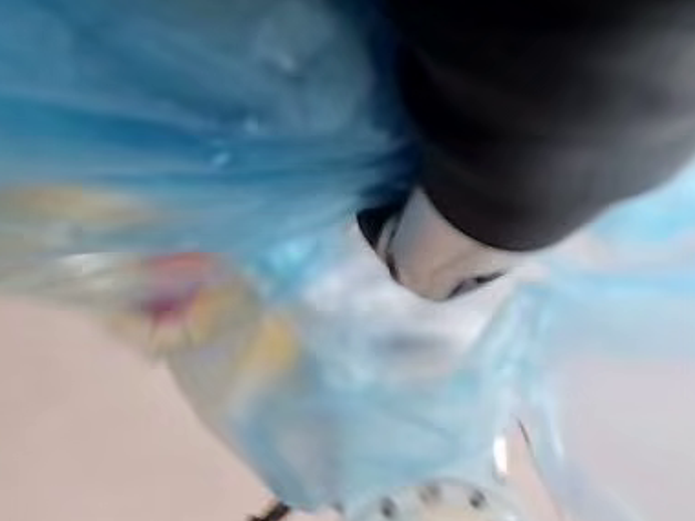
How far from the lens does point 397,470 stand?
0.175m

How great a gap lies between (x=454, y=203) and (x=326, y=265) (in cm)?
5.7

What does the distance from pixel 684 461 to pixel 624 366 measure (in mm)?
75

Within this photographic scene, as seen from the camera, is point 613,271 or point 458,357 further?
point 613,271

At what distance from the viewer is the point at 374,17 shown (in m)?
0.086

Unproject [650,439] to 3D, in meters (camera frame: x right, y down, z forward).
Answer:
(0.156, 0.092, 0.293)

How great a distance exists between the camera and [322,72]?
9.9 centimetres

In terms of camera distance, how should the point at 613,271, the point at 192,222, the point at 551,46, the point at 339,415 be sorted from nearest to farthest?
1. the point at 551,46
2. the point at 192,222
3. the point at 339,415
4. the point at 613,271

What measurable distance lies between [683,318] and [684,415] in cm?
6.6

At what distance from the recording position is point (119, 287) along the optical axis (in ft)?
0.622

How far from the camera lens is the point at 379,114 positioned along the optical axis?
104 millimetres

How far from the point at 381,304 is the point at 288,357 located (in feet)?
0.127

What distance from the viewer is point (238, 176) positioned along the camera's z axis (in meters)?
0.124

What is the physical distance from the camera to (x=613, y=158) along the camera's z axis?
78 millimetres

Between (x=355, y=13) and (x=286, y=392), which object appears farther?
(x=286, y=392)

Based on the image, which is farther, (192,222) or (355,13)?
(192,222)

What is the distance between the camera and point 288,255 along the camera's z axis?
147mm

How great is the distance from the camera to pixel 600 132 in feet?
0.238

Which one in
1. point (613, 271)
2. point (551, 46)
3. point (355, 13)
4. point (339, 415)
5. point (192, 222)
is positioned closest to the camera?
point (551, 46)

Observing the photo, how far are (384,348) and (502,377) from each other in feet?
0.266

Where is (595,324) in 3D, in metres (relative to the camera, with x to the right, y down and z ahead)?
(0.112, 0.028, 0.253)

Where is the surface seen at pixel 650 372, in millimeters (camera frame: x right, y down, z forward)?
(142, 52, 266)
